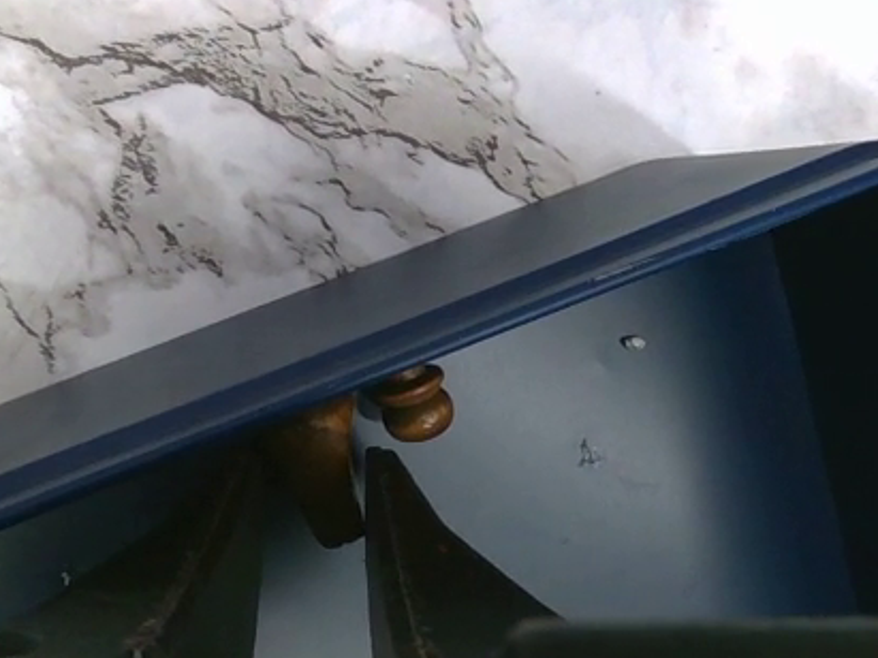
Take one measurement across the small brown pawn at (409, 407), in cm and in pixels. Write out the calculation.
Actual size: about 1.1 cm
Edges: (383, 421), (444, 391)
Size in the image = sqrt((444 - 383)^2 + (421 - 391)^2) = 68 px
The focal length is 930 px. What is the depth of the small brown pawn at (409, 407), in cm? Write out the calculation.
Distance = focal length * actual size / size in the image = 930 * 1.1 / 68 = 15.0 cm
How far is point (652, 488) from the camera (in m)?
0.17
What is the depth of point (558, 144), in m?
0.16
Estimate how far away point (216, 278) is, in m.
0.15
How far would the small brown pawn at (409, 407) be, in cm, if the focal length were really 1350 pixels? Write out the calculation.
Distance = focal length * actual size / size in the image = 1350 * 1.1 / 68 = 21.8 cm
